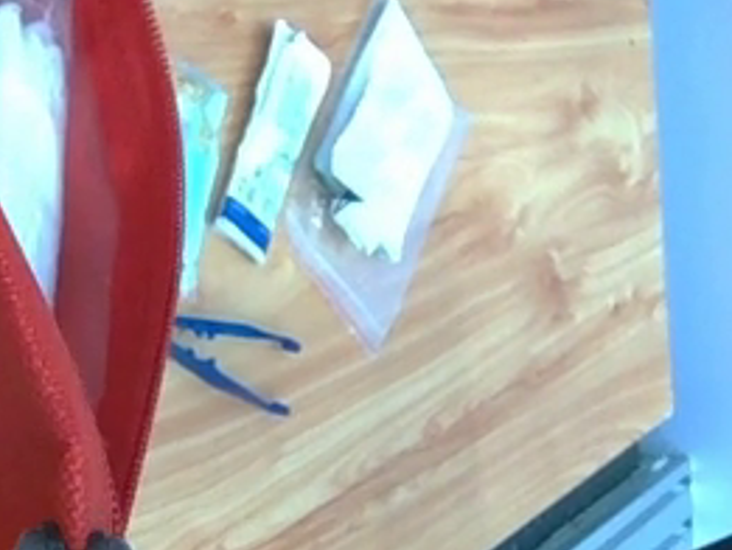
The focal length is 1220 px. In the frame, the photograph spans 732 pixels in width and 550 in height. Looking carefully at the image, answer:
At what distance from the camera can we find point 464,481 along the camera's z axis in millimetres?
597

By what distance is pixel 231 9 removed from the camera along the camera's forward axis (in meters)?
0.450

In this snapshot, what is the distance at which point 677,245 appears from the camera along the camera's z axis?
32.42 inches

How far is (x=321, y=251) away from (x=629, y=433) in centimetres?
34.6

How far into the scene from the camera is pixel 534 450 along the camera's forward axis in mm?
662

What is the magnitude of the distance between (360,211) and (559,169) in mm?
211

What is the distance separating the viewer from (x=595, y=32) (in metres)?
0.728

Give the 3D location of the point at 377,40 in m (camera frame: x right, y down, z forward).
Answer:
(0.001, -0.094, 0.523)

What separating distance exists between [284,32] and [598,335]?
33.4 centimetres

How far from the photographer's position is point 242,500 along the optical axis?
0.449 metres

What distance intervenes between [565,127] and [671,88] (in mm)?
143

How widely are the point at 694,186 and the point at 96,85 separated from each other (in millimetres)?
636

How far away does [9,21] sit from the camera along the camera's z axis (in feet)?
0.690

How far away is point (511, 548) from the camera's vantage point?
0.642 metres

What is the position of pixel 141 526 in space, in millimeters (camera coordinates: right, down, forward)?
(-75, 85, 401)

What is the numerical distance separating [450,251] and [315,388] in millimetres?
123

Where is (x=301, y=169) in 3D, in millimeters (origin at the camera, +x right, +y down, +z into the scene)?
(-27, -40, 482)

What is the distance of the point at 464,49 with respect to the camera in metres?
0.597
